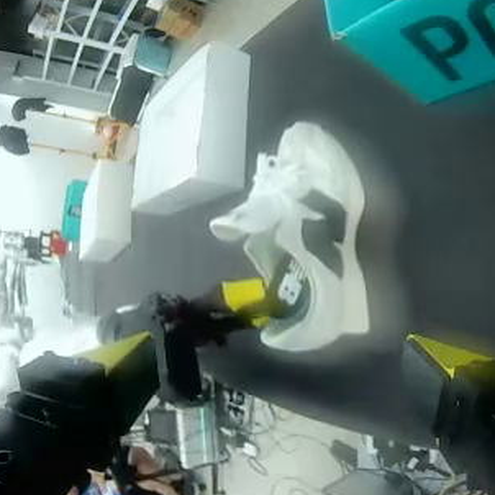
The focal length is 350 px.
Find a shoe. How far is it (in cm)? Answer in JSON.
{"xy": [297, 220], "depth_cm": 37.4}
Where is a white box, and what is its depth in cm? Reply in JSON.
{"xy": [194, 122], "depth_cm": 59.2}
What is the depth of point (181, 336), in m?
0.350
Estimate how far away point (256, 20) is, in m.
2.158
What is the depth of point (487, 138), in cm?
30.2
